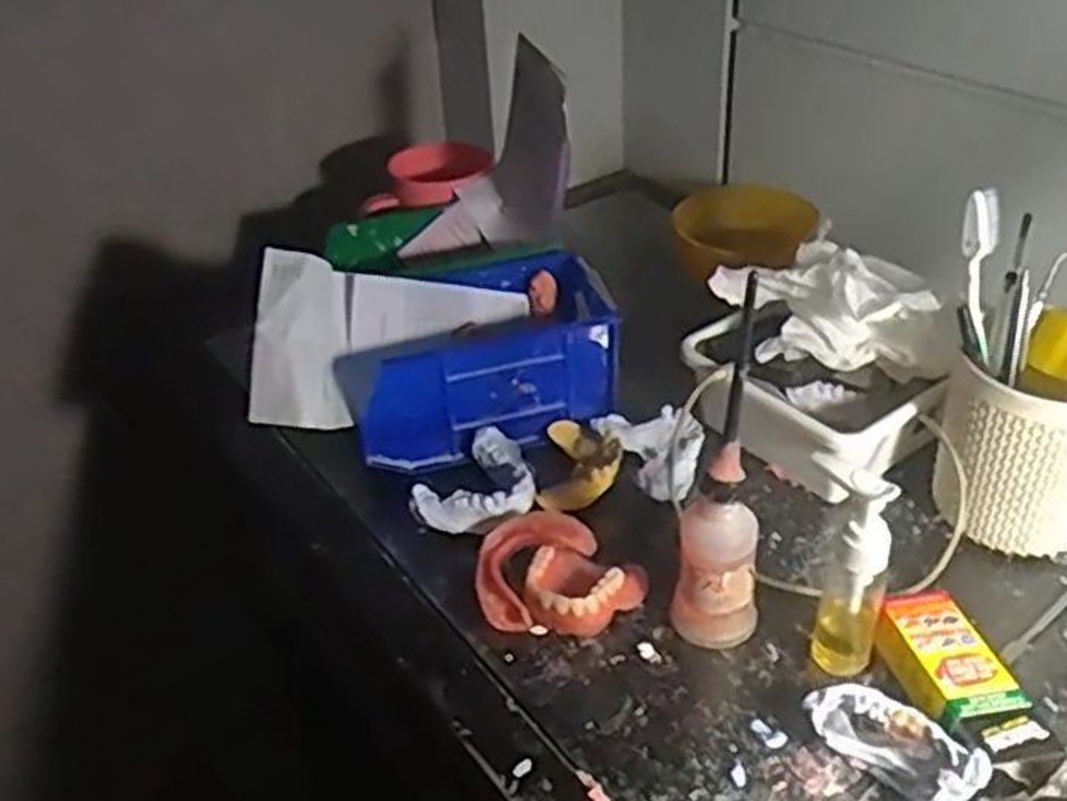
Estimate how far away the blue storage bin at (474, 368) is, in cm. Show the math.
Endpoints: (370, 370), (618, 370)
Actual size: about 16.2 cm
Size in the image = 618 - 370 = 248 px
Focal length: about 1000 px
Distance from the camera = focal length * actual size / size in the image = 1000 * 16.2 / 248 = 65.3 cm
